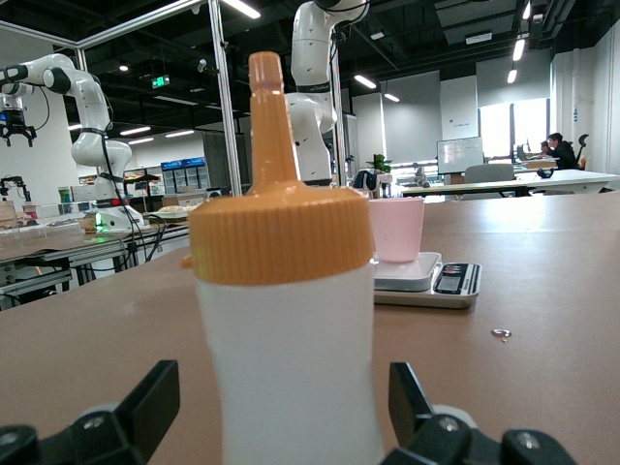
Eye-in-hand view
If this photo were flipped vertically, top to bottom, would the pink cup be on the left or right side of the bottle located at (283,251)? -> right
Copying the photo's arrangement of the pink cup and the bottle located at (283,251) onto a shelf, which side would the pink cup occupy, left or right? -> right
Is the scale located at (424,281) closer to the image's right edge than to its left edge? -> yes
